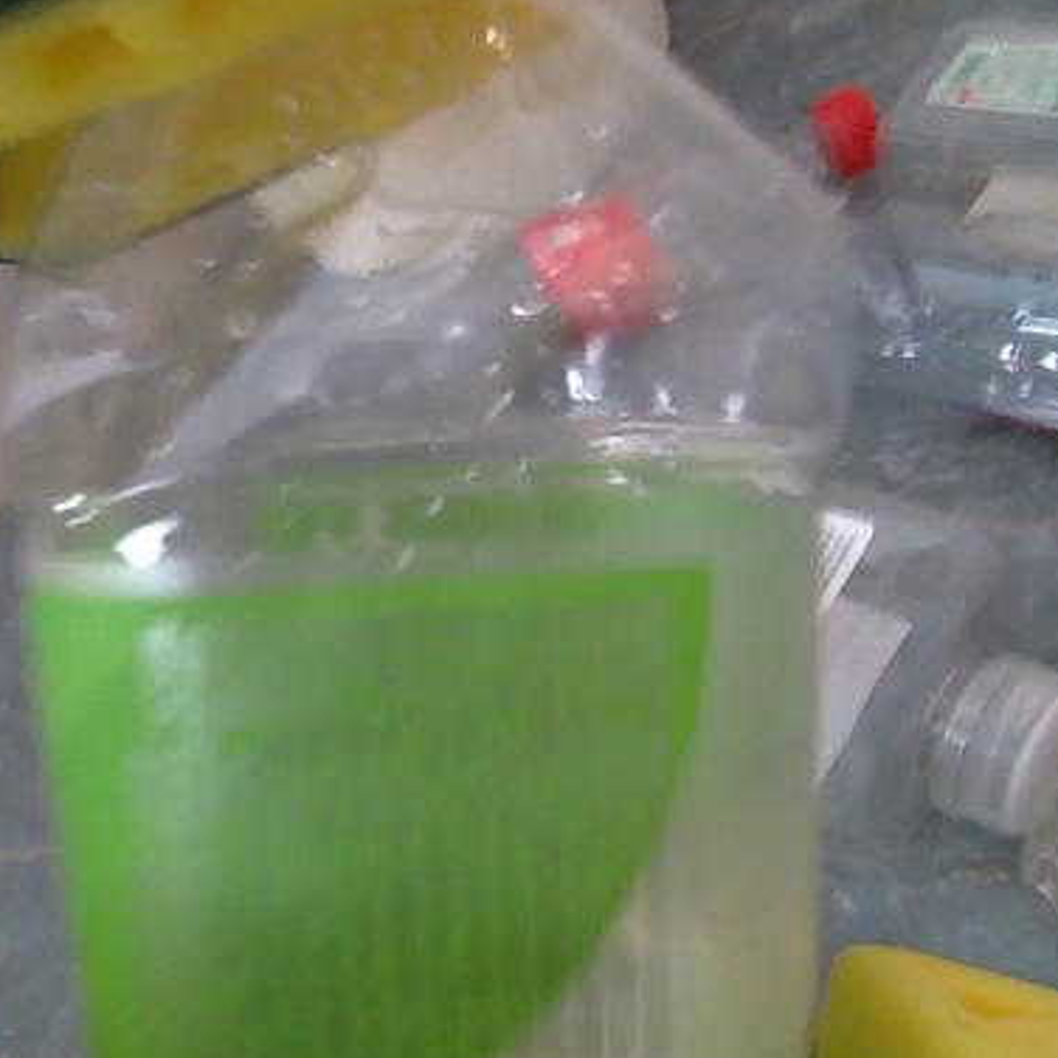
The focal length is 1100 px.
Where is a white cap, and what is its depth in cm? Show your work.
Position in the image: (1014, 724)
Edge pixels: (964, 817), (1041, 664)
Span in the image = sqrt((1041 - 964)^2 + (817 - 664)^2) = 171 px
True span ≈ 3.9 cm
Distance = focal length * true span / span in the image = 1100 * 3.9 / 171 = 25.1 cm
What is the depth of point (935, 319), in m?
0.319
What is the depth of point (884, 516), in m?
0.280
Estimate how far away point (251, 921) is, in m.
0.067
